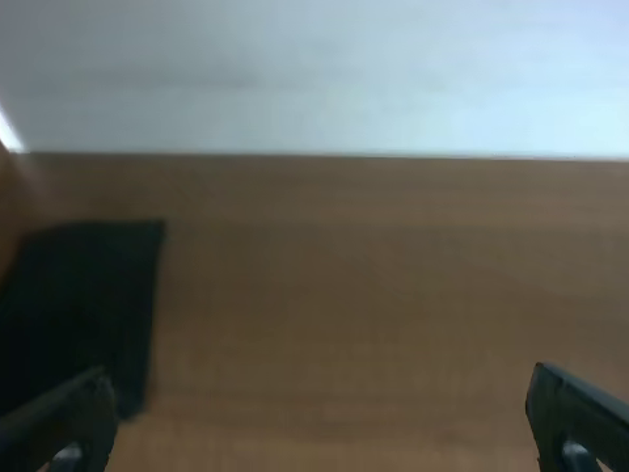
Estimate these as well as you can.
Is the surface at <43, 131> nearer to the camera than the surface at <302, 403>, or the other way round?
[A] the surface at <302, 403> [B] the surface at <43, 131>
A

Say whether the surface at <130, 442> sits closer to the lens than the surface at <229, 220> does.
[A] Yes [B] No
A

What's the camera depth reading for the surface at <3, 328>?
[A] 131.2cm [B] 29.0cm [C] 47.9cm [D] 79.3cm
C

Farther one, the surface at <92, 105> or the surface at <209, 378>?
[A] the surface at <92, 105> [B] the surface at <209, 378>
A

